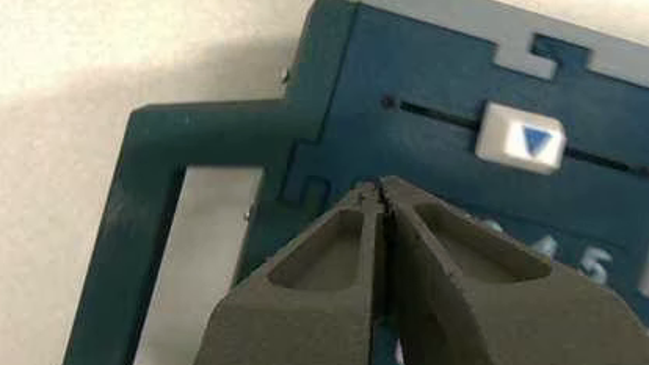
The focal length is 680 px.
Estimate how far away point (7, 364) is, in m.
0.253
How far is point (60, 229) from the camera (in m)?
0.251
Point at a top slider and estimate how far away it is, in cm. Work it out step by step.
Position in the image: (519, 141)
Opposite edges: (478, 129), (564, 150)
Apparent size = √((564 − 478)² + (150 − 129)²) = 89 px
True size ≈ 2.3 cm
Distance = focal length × true size ÷ apparent size = 680 × 2.3 ÷ 89 = 17.6 cm
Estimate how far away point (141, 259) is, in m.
0.168
